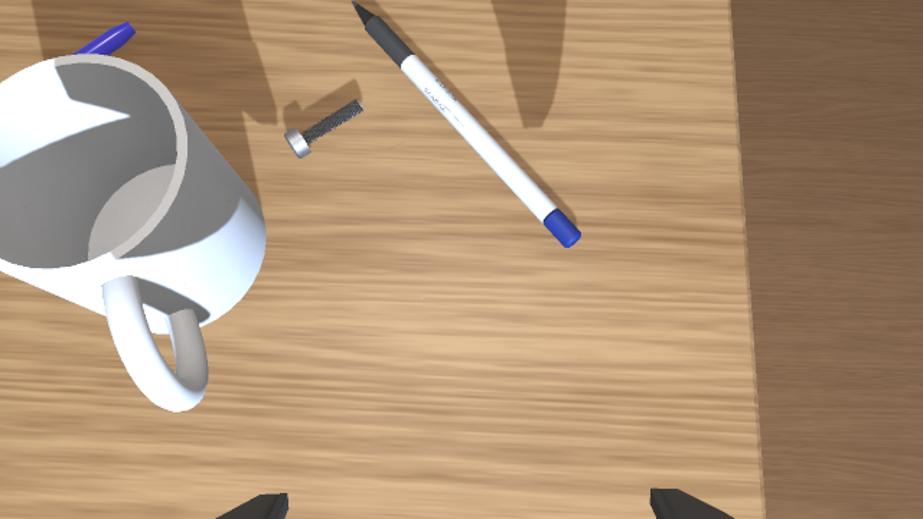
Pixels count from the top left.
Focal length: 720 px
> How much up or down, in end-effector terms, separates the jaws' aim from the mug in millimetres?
up 55 millimeters
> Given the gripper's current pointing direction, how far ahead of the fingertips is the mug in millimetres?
123 millimeters
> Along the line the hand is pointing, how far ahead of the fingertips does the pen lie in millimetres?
132 millimeters
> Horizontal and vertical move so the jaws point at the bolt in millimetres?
left 57 millimeters, up 77 millimeters
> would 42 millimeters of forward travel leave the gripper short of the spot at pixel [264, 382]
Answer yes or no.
yes
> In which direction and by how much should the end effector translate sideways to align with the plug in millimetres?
left 147 millimeters
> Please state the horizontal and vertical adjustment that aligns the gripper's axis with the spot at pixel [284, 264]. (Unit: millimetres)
left 69 millimeters, up 27 millimeters
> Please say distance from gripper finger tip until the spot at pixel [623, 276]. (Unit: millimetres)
126 millimeters
